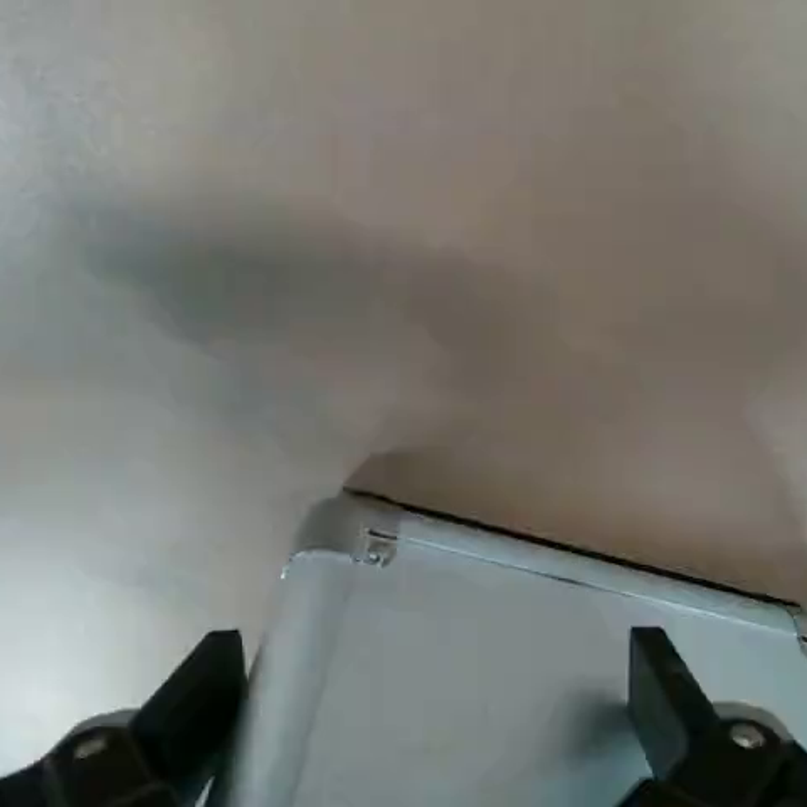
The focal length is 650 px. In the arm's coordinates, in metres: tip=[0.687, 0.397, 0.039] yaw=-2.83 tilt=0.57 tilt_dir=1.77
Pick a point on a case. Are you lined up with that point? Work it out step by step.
Case: pixel (441, 664)
Where the gripper would land: (457, 529)
Error right in the picture ≈ 0.002 m
Error up in the picture ≈ 0.009 m (measured in the arm's xy plane; from this camera angle, the point appears below the landing spot)
Picture right, in the arm's axes = (cos(yaw), sin(yaw)) = (cos(-2.83), sin(-2.83)) = (-0.952, -0.307)
Picture up, in the arm's axes = (-sin(yaw), cos(yaw)) = (0.307, -0.952)
Move = error right · picture right + error up · picture up = 0.002 · (-0.952, -0.307) + 0.009 · (0.307, -0.952) = (0.001, -0.009) m
New position = tip + move = (0.687, 0.397) + (0.001, -0.009) = (0.688, 0.388) m
Length of the move = √(0.001² + (-0.009)²) = 0.009 m
Lined up (within 0.02 m)? 0.009 < 0.02, so yes
